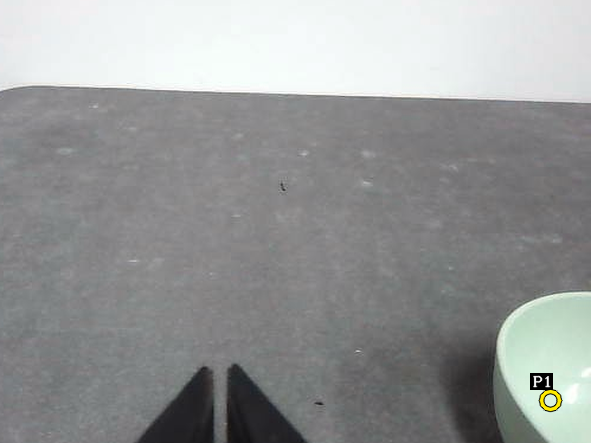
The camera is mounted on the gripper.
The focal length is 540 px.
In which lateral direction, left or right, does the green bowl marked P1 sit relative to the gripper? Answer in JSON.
{"estimate": "right"}
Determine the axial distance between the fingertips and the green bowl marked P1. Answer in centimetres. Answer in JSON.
{"estimate_cm": 11.4}
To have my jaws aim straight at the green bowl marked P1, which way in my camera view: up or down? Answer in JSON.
{"estimate": "down"}
